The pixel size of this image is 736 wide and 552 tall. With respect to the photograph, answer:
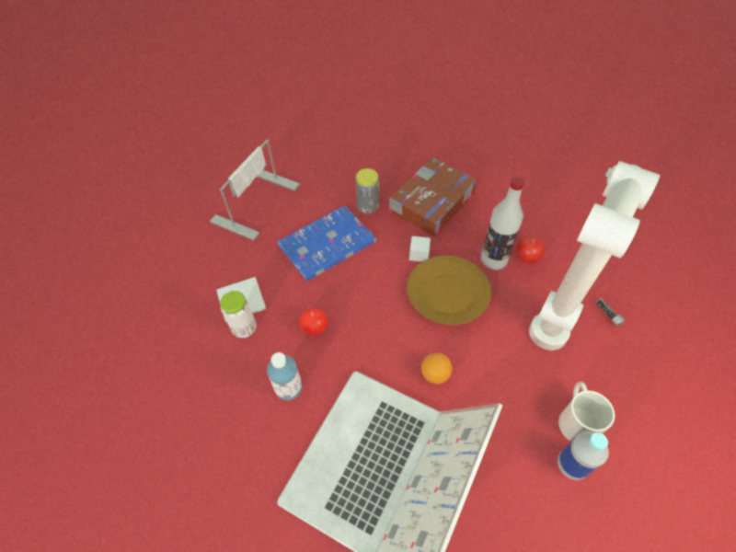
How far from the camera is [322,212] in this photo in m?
1.555

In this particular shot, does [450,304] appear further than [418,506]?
Yes

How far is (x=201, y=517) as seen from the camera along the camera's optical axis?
105.9cm

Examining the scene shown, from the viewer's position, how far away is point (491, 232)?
4.328 feet

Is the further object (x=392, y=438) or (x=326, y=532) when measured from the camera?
(x=392, y=438)

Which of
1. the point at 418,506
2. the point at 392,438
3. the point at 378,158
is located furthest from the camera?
the point at 378,158

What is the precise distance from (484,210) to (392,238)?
0.304 meters

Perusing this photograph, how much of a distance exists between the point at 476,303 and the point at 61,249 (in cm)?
120.7

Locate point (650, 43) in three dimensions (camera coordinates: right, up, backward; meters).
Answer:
(1.152, 0.946, -2.059)

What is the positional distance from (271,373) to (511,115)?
1.277 meters

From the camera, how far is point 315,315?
1268 millimetres

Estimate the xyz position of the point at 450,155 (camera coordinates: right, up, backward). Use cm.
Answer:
(27.5, 40.1, -169.1)

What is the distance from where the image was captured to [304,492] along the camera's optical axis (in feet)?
3.520

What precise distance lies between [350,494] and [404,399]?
0.241 m

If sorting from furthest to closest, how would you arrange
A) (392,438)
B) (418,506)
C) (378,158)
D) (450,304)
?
1. (378,158)
2. (450,304)
3. (392,438)
4. (418,506)

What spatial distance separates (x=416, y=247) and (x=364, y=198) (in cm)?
22.4

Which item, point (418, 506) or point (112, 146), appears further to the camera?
point (112, 146)

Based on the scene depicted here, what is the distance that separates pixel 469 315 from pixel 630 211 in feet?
1.659

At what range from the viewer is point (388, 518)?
104.1 centimetres

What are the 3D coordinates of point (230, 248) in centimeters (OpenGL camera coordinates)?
(-40.2, 7.9, -147.7)

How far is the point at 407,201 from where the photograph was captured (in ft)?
4.898

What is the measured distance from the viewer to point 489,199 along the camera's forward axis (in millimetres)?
1573

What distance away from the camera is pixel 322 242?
4.816 ft
